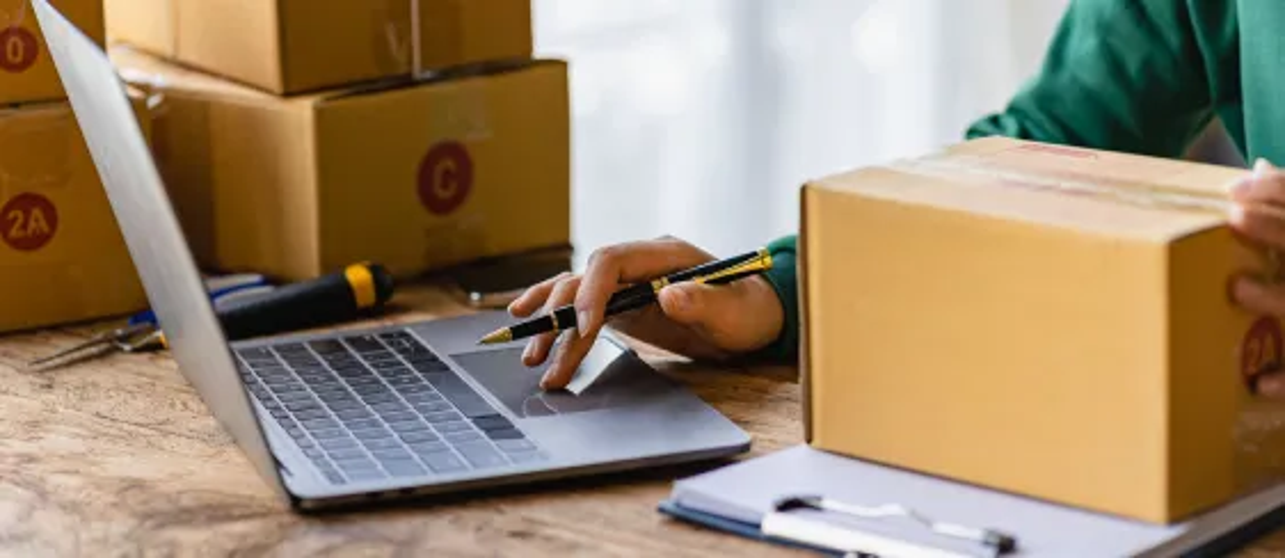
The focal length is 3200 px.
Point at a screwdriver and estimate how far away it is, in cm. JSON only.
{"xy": [257, 314], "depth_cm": 164.8}
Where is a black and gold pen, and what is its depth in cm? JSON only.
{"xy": [639, 296], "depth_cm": 154.4}
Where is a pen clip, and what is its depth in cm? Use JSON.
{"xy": [739, 268], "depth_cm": 156.2}
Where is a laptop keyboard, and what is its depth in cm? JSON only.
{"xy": [380, 408], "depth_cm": 147.4}
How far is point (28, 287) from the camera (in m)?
1.680
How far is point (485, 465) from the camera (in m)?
1.392
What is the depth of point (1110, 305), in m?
1.279
